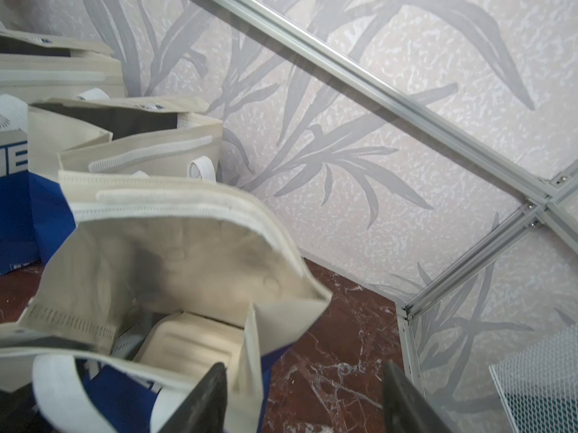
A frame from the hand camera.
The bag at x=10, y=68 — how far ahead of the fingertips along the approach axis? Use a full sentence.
Looking down the gripper's axis, the fingertips are behind the bag at x=10, y=68 by 10 inches.
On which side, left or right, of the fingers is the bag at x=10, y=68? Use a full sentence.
Relative to the end effector, the bag at x=10, y=68 falls on the left.
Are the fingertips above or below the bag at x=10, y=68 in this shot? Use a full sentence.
In the shot, the fingertips are below the bag at x=10, y=68.
